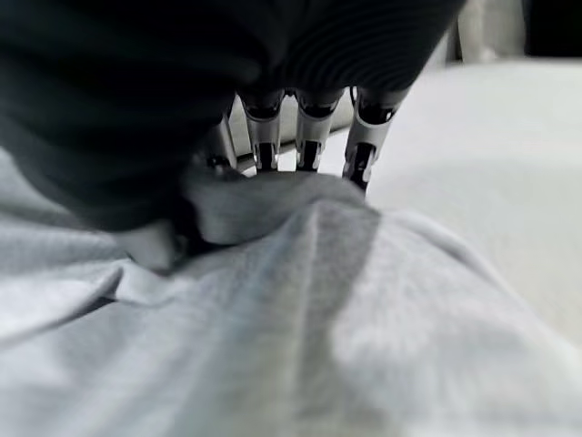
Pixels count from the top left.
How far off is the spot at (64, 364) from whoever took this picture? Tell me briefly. Its depth is about 11.3cm.
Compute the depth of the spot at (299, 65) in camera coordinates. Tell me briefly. Somewhere near 7.2cm.
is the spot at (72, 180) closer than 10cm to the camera yes
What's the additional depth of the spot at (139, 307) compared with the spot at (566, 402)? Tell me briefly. The spot at (139, 307) sits 3.4cm further back.
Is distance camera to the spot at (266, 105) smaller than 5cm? no
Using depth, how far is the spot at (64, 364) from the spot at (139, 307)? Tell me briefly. They're about 3.4cm apart.
